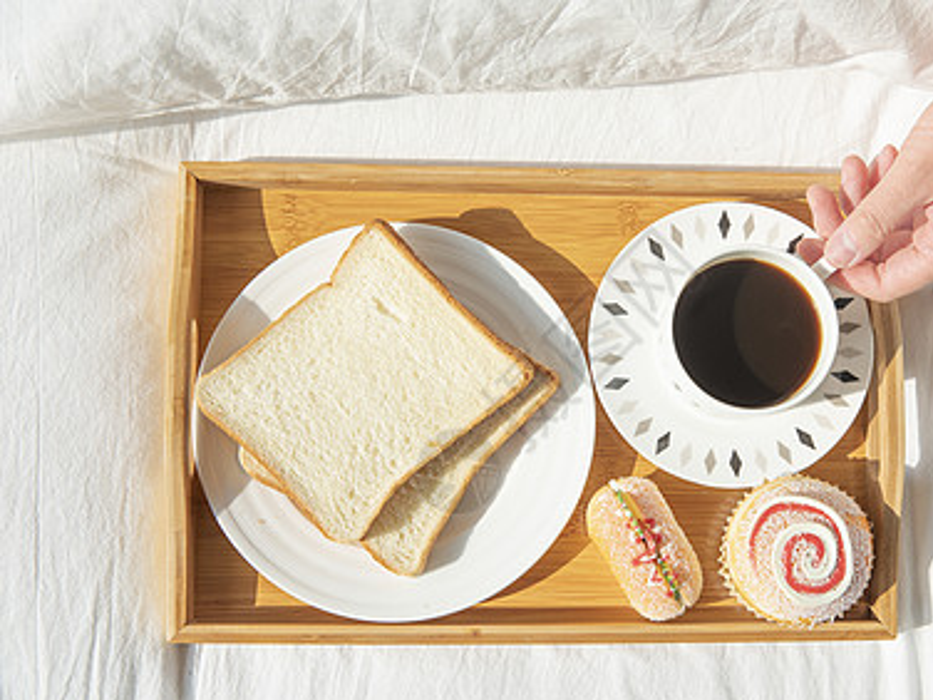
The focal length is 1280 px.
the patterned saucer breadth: 5.9 inches
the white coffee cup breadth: 3.3 inches
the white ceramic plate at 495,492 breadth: 8.1 inches
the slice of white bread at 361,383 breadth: 5.2 inches
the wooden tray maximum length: 15.7 inches
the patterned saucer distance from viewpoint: 26.6 inches
